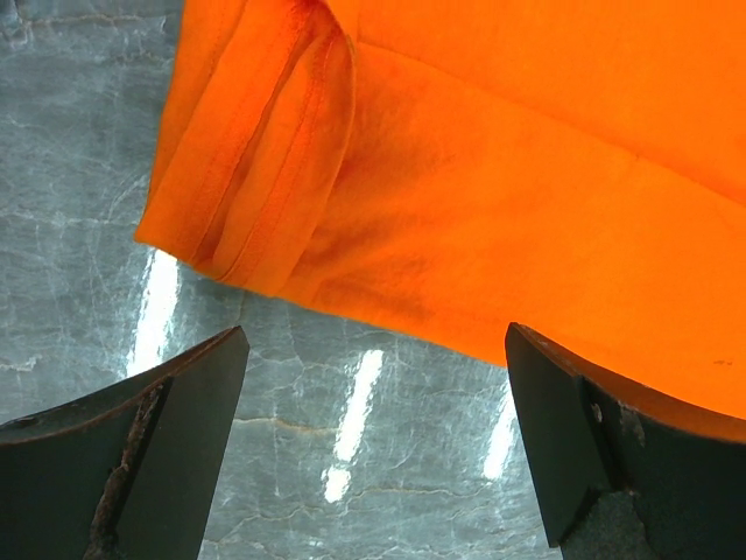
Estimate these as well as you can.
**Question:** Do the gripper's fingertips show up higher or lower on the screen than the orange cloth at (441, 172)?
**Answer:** The gripper's fingertips are lower in the image.

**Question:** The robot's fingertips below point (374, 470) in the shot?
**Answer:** No.

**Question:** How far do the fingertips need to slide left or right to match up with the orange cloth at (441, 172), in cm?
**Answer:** Estimate: 2.8 cm right.

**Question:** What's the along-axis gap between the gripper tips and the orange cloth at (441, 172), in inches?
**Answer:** Looks like 3.0 in.

